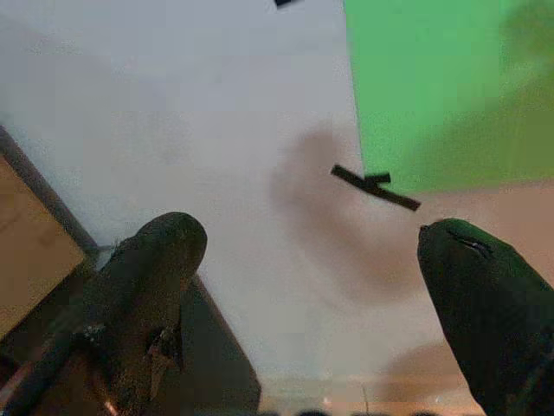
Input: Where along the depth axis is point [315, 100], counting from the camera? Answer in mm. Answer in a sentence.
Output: I'd say 387mm.
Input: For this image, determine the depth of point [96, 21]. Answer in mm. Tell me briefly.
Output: Depth: 370mm.
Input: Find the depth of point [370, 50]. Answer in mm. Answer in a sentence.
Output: That's 344mm.
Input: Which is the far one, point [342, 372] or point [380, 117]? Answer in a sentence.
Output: The farther one is point [342, 372].
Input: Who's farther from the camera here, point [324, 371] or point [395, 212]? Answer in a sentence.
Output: Point [324, 371] is further.
